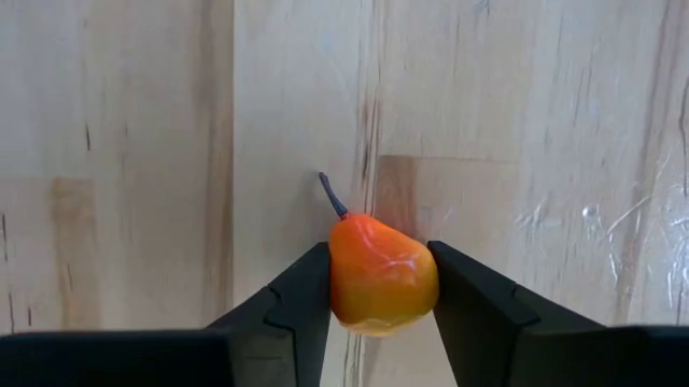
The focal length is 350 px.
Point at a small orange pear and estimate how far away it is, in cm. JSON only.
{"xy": [381, 282], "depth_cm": 8.5}
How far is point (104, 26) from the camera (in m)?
0.098
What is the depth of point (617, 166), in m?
0.106
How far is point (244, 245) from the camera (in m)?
0.109
